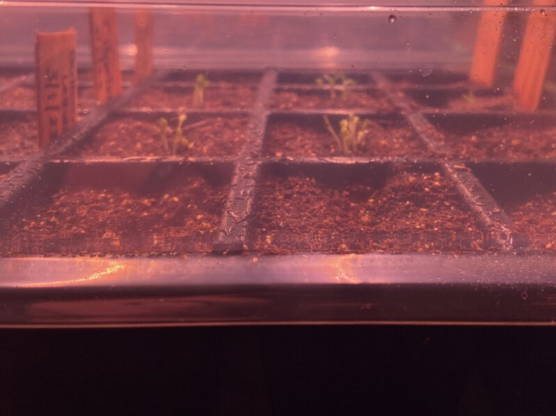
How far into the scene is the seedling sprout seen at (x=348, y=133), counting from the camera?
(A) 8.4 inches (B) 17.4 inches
(A) 8.4 inches

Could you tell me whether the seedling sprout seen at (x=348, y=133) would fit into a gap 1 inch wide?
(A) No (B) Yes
(B) Yes

